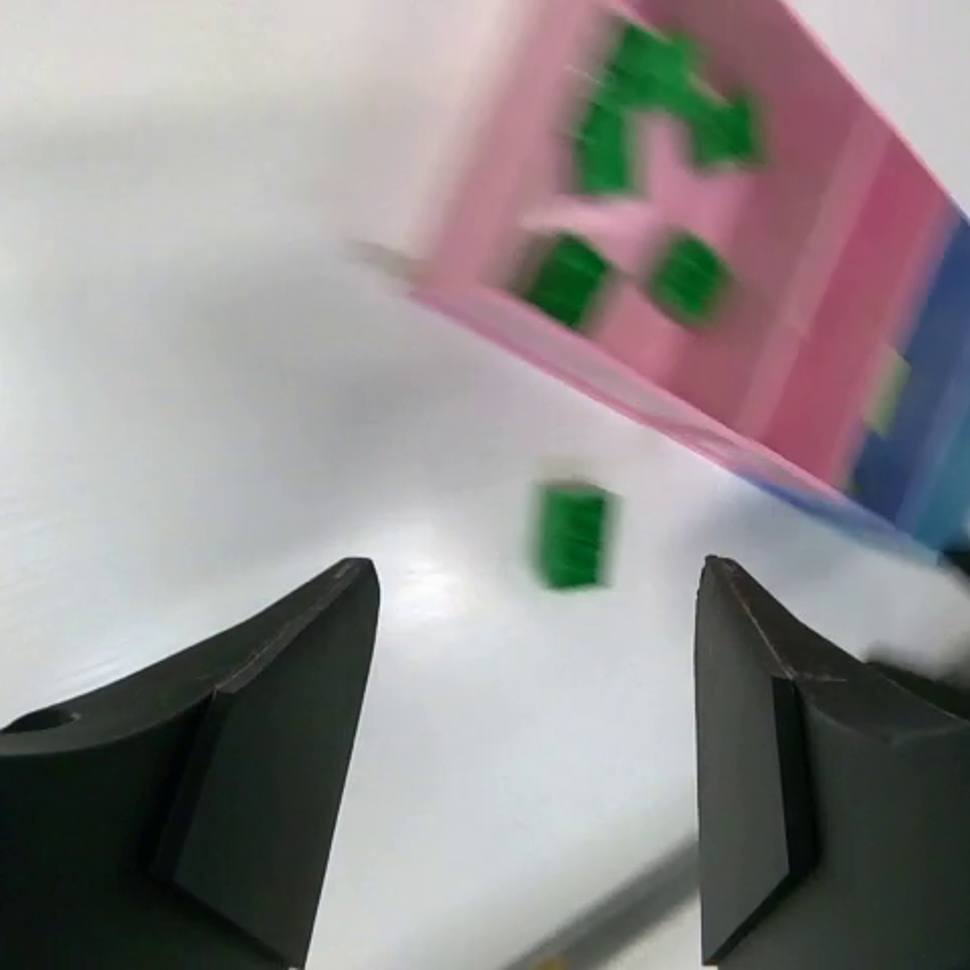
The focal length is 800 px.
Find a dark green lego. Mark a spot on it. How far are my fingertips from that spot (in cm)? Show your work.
Where the fingertips would meet: pixel (507, 581), depth ≈ 14.9 cm
Dark green lego: pixel (690, 277), depth ≈ 39.4 cm
Ahead = object depth - fingertip depth = 39.4 - 14.9 = 24.5 cm
Right of the fingertips ≈ 8.1 cm
Down from the fingertips ≈ -12.3 cm
Total distance = √(ahead² + right² + down²) = √(24.5² + 8.1² + (-12.3)²) = 28.6 cm
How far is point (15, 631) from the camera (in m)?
0.276
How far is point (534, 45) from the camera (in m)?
0.334
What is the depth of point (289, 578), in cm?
32.7
